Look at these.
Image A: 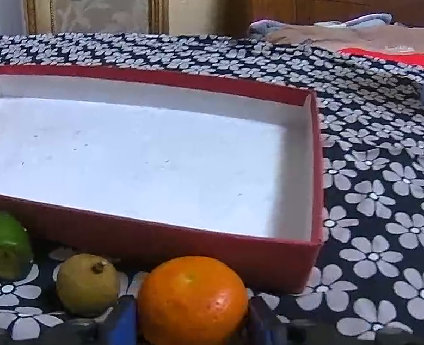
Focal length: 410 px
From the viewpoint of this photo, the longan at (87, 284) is 0.16m away.
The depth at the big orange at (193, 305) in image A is 0.13m.
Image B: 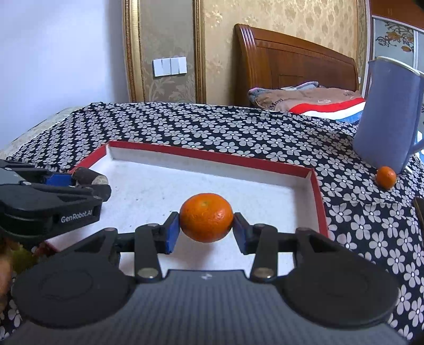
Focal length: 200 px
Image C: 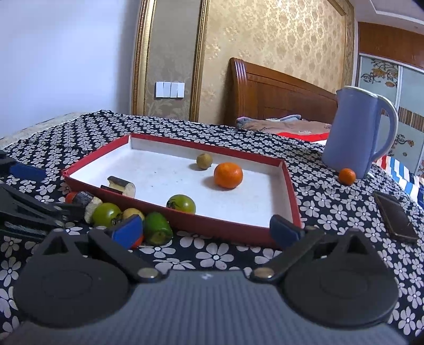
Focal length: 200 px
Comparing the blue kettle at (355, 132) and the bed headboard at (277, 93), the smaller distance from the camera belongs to the blue kettle.
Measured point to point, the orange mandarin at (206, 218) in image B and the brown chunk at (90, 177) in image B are 0.13m apart.
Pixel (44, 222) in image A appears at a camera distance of 0.19m.
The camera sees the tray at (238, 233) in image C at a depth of 0.20m.
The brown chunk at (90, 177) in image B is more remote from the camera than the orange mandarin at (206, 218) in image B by 0.05m.
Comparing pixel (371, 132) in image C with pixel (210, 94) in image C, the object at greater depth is pixel (210, 94) in image C.
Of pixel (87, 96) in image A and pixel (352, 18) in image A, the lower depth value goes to pixel (87, 96) in image A.
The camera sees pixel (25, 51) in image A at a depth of 0.58m.
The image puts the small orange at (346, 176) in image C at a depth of 0.36m.
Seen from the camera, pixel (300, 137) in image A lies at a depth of 0.32m.
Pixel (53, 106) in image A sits 0.36m from the camera.
